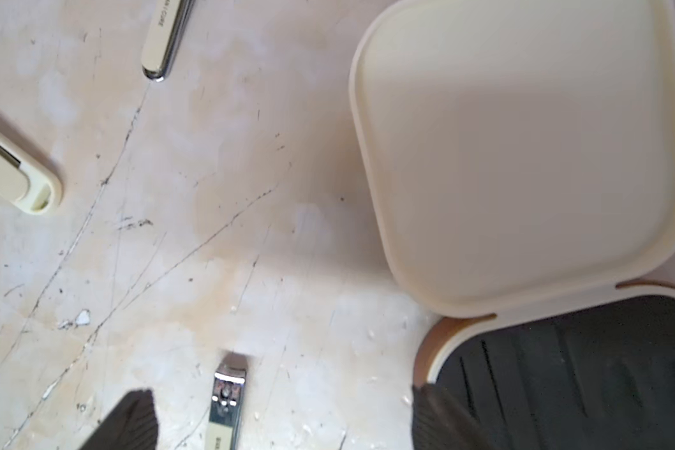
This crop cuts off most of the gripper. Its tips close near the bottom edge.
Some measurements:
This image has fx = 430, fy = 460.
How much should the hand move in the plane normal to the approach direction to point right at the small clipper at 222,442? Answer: left by 22 mm and down by 78 mm
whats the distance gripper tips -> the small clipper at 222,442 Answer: 95 mm
